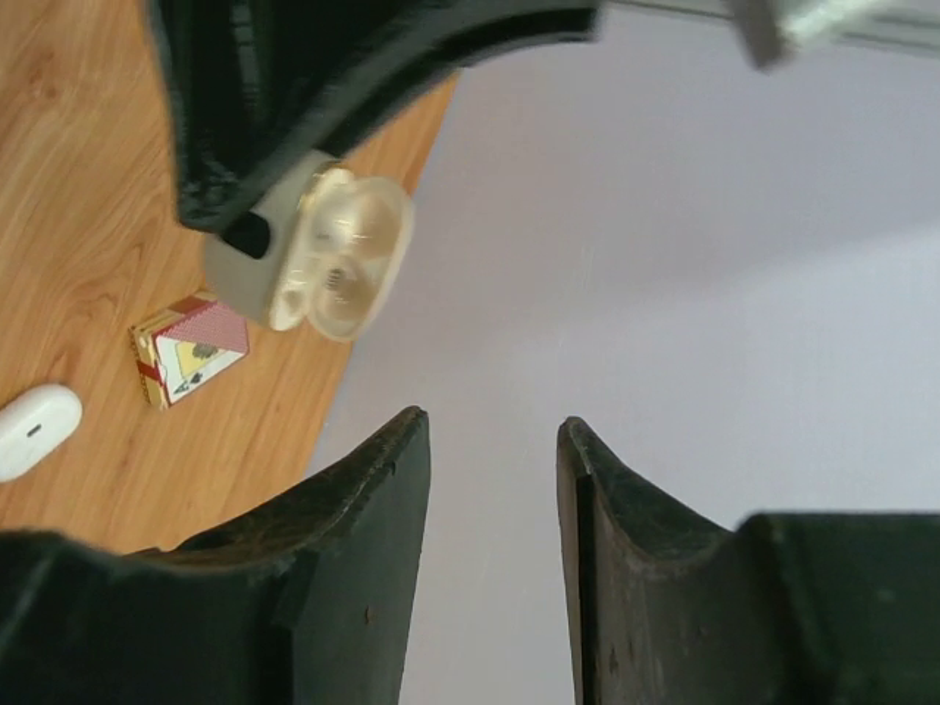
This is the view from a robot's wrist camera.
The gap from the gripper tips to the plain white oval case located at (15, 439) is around thirty-six centimetres.
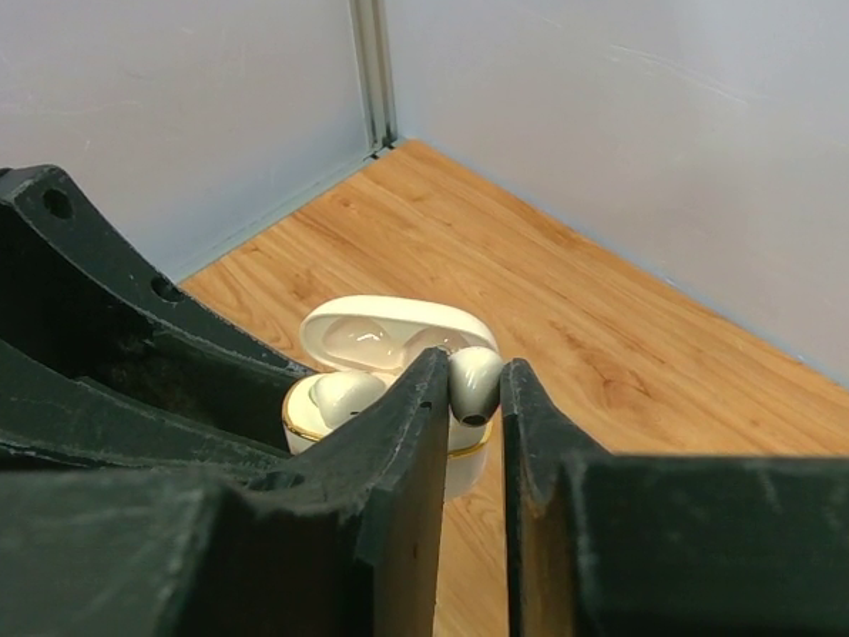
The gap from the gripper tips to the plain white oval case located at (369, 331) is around three centimetres.
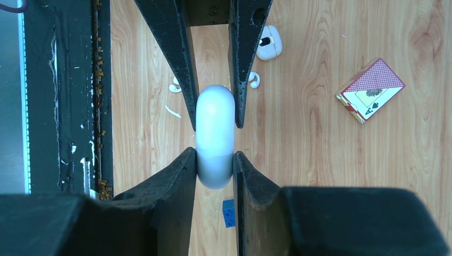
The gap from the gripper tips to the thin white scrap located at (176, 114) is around twenty-seven centimetres.
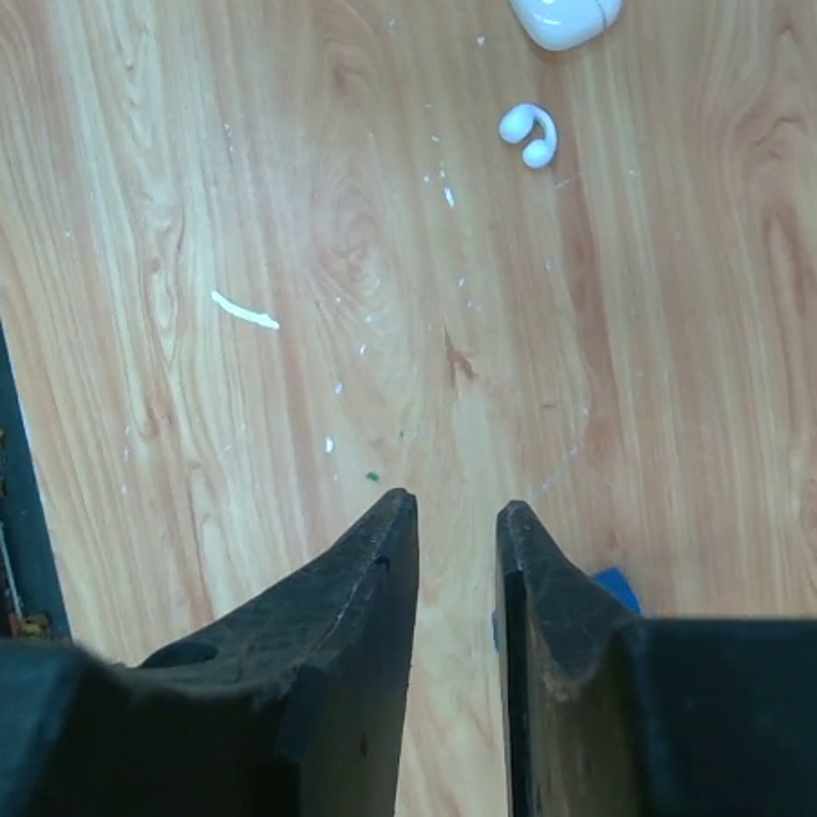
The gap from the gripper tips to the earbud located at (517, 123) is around twenty-four centimetres.
